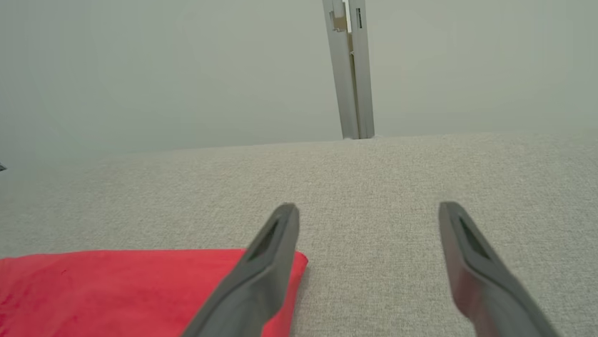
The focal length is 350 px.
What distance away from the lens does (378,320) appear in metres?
0.22

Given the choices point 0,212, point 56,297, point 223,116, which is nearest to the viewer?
point 56,297

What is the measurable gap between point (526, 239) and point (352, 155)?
22.6 centimetres

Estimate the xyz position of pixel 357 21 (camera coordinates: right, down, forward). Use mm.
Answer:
(113, -281, 676)

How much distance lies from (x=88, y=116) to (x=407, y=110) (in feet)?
2.50

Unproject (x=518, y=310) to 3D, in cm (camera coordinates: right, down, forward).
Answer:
(4.4, 2.9, 6.3)

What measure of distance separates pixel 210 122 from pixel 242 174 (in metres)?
0.47

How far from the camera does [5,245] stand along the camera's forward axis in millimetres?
393

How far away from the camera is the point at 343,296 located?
241mm

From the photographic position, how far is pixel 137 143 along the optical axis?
94.1 centimetres

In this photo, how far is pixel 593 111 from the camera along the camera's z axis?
62.3 cm

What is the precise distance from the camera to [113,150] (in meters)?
0.97

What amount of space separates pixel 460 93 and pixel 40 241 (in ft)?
2.27

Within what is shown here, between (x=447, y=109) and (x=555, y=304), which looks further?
(x=447, y=109)

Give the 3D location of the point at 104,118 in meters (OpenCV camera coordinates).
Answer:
(-0.461, -0.118, 0.929)

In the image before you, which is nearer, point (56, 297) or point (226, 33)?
point (56, 297)

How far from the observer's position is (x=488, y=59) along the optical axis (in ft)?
2.10

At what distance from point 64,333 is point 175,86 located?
0.69 meters

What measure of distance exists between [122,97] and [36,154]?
350 millimetres

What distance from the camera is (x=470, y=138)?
43.0cm

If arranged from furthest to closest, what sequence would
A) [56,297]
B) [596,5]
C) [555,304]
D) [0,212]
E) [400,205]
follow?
[596,5], [0,212], [400,205], [56,297], [555,304]

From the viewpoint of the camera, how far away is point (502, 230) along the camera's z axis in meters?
0.26

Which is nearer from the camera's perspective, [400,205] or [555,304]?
[555,304]
